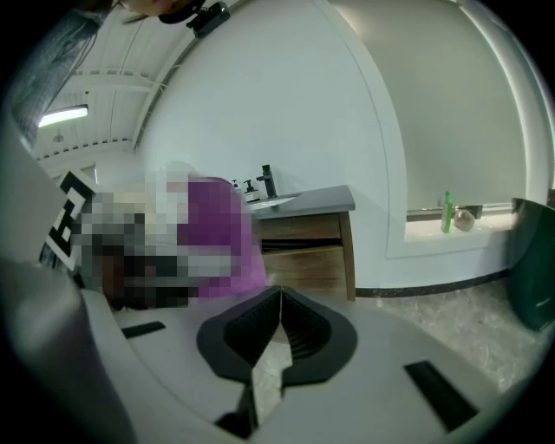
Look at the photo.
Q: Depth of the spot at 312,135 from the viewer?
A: The spot at 312,135 is at a depth of 60.1 centimetres.
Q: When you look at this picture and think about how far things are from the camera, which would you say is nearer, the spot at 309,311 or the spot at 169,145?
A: Comparing how far the spot at 309,311 and the spot at 169,145 are from the camera, the nearer is the spot at 309,311.
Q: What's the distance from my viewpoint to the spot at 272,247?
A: The depth of the spot at 272,247 is 32.9 centimetres.
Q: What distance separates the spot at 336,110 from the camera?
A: The range from the camera to the spot at 336,110 is 50.6 centimetres.
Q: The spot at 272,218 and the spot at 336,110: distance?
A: The spot at 272,218 and the spot at 336,110 are 66.5 centimetres apart.
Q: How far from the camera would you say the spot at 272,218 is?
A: Seen from the camera, the spot at 272,218 lies at a depth of 28.7 centimetres.
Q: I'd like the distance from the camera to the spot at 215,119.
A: Judging by eye, the spot at 215,119 is 80.1 centimetres from the camera.
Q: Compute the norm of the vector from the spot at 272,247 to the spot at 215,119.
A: The estimated distance from the spot at 215,119 to the spot at 272,247 is 109.2 centimetres.
